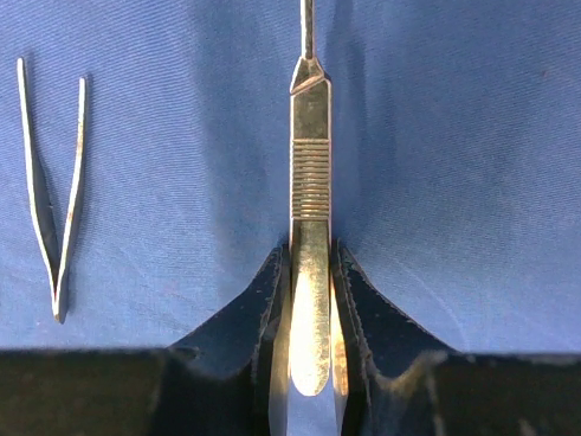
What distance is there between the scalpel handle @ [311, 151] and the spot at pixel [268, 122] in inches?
I get 0.5 in.
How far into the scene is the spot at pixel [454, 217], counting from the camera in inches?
Estimated at 5.2 in.
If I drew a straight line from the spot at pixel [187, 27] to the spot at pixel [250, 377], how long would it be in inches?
roughly 3.0 in
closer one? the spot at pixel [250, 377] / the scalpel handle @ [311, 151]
The spot at pixel [250, 377], I think.
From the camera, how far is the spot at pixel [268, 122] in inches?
Roughly 4.8 in.
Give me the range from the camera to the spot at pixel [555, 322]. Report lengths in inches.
The spot at pixel [555, 322] sits about 6.0 in away.
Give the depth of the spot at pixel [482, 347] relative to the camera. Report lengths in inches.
Somewhere near 6.5 in.
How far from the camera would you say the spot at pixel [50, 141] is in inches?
It's 5.4 in away.
